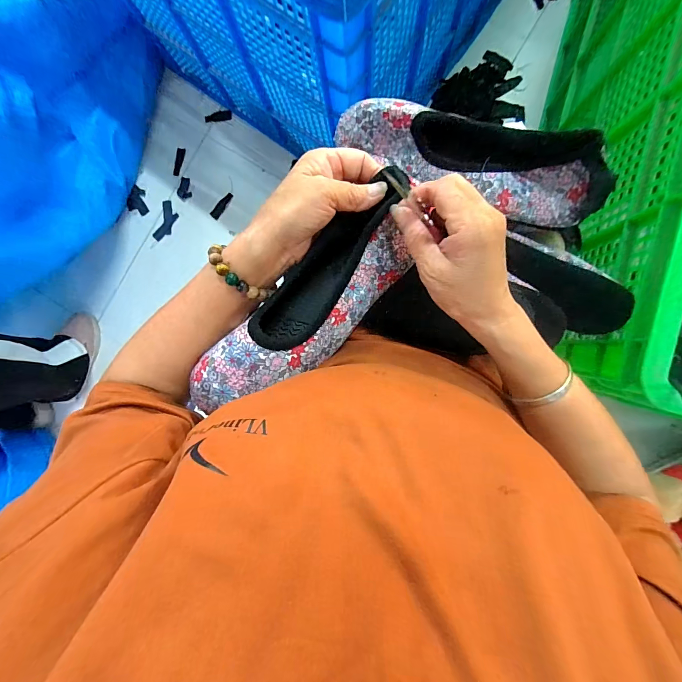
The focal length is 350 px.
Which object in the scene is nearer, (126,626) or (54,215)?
(126,626)

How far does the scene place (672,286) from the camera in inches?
13.30

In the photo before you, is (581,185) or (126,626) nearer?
(126,626)

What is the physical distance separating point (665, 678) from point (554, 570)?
0.182 feet

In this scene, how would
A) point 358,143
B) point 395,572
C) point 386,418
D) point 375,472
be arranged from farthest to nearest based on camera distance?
point 358,143 > point 386,418 > point 375,472 > point 395,572

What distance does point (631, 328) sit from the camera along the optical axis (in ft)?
1.219

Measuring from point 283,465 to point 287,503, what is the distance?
0.020m

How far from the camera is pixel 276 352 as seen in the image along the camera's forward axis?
0.888 feet

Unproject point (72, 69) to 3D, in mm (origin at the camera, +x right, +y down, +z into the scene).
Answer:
(-580, -587, 748)

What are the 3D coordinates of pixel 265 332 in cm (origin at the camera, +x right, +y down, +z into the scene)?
(-5.8, -0.6, 26.7)

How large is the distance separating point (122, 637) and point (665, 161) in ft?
2.059

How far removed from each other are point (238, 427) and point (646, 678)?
0.752 ft

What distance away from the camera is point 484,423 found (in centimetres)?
23.6

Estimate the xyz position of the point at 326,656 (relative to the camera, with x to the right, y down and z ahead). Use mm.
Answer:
(-6, 125, 137)

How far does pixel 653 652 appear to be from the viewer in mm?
166

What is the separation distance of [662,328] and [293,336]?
1.152 feet

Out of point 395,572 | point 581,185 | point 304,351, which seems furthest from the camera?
point 581,185

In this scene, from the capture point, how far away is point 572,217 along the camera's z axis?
0.341 metres

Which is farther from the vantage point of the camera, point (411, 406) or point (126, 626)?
point (411, 406)

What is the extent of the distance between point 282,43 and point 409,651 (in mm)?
712

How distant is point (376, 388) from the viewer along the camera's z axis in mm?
241

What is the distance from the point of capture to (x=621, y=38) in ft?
1.869

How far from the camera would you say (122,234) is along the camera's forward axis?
0.931 m
